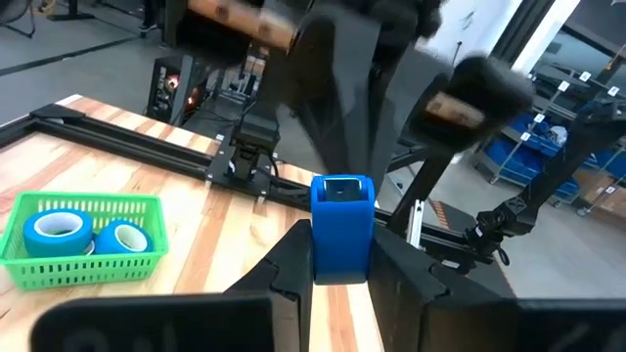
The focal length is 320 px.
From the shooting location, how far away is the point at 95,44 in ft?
11.062

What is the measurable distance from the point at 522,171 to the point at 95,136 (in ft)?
17.423

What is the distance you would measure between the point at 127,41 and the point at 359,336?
4618 mm

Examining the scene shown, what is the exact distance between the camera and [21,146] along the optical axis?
0.511m

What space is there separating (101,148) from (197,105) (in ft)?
6.683

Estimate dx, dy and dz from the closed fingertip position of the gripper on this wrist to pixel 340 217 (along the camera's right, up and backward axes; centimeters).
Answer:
(-0.3, 0.8, 2.2)

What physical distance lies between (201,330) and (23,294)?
42.9cm

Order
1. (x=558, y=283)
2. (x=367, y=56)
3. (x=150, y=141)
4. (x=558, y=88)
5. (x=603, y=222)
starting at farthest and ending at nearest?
(x=603, y=222) → (x=558, y=88) → (x=558, y=283) → (x=150, y=141) → (x=367, y=56)

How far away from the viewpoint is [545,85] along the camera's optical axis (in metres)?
4.340

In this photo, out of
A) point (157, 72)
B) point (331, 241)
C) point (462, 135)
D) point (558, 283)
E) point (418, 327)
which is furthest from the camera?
point (558, 283)

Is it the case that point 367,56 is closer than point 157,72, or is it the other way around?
point 367,56

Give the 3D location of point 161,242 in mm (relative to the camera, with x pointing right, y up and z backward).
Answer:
(-192, -79, -395)

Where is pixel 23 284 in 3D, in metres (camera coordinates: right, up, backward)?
(-0.302, -0.109, -0.326)

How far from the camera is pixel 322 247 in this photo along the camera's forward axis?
0.302 feet

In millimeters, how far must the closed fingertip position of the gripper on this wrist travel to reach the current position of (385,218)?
655

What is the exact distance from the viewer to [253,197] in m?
0.640

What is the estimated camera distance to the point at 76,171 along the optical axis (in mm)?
511

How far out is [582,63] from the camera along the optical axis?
4323mm

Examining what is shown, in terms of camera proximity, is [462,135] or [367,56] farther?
[462,135]

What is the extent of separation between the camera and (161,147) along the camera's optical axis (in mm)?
639

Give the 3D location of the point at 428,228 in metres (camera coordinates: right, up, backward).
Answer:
(0.280, -0.121, -0.777)

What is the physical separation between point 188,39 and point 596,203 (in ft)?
19.141

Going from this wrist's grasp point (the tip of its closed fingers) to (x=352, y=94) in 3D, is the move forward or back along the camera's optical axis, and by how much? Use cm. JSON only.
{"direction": "forward", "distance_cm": 2.2}

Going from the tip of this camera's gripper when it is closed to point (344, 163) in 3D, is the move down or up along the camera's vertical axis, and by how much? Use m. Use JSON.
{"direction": "up", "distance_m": 0.025}

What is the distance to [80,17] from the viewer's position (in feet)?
12.885

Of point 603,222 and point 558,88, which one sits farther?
point 603,222

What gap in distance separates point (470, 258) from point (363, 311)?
15.93 inches
